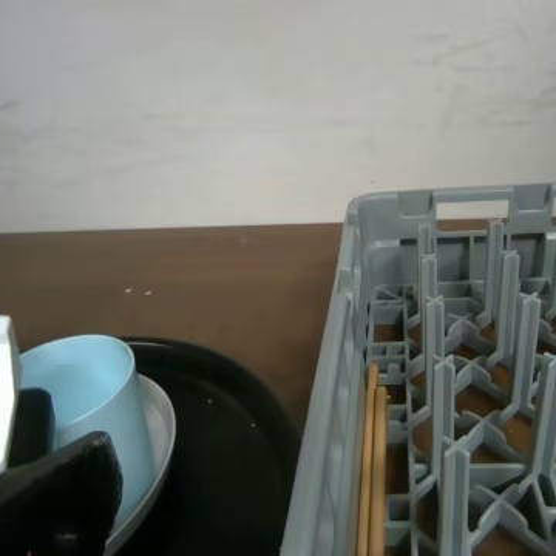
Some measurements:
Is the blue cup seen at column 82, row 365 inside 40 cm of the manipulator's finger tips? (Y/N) Y
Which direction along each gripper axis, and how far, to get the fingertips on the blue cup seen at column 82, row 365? left: 15.6 cm, down: 9.3 cm, forward: 16.5 cm
